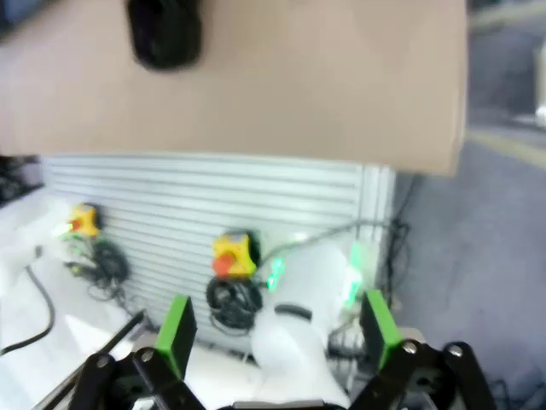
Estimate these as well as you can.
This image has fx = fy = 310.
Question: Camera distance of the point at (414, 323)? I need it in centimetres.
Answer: 150 cm.

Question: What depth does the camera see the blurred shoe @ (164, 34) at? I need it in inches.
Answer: 13 in.

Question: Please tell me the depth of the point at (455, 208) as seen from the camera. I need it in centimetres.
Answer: 121 cm.

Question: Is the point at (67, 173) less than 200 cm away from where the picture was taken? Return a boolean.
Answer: True

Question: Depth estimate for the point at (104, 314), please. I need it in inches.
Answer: 42 in.

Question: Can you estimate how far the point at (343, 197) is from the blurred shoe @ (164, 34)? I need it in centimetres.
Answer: 40 cm.

